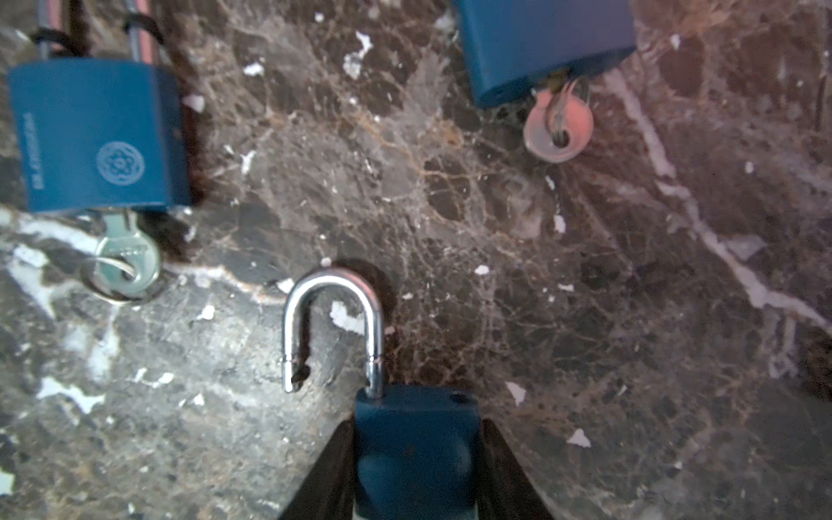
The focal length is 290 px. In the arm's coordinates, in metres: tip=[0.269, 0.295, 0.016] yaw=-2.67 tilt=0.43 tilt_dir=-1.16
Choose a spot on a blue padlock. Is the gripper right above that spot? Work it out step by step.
Blue padlock: pixel (416, 450)
Going straight down, the gripper lands at: (408, 436)
Error right in the picture ~ 0.002 m
Error up in the picture ~ 0.004 m
Picture right, in the arm's axes = (cos(yaw), sin(yaw)) = (cos(-2.67), sin(-2.67)) = (-0.891, -0.454)
Picture up, in the arm's axes = (-sin(yaw), cos(yaw)) = (0.454, -0.891)
Move = error right * picture right + error up * picture up = 0.002 * (-0.891, -0.454) + 0.004 * (0.454, -0.891) = (0.000, -0.004) m
Target = tip + move = (0.269, 0.295) + (0.000, -0.004) = (0.269, 0.291) m
Distance to move = sqrt(0.000**2 + (-0.004)**2) = 0.004 m
Lined up (within 0.02 m)? 0.004 < 0.02, so yes
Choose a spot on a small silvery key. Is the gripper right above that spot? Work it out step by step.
Small silvery key: pixel (128, 261)
Going straight down, the gripper lands at: (408, 436)
Error right in the picture ~ -0.080 m
Error up in the picture ~ 0.053 m
Picture right, in the arm's axes = (cos(yaw), sin(yaw)) = (cos(-2.67), sin(-2.67)) = (-0.891, -0.454)
Picture up, in the arm's axes = (-sin(yaw), cos(yaw)) = (0.454, -0.891)
Move = error right * picture right + error up * picture up = -0.080 * (-0.891, -0.454) + 0.053 * (0.454, -0.891) = (0.095, -0.011) m
Target = tip + move = (0.269, 0.295) + (0.095, -0.011) = (0.364, 0.284) m
Distance to move = sqrt(0.095**2 + (-0.011)**2) = 0.096 m
Lined up (within 0.02 m)? 0.096 >= 0.02, so no
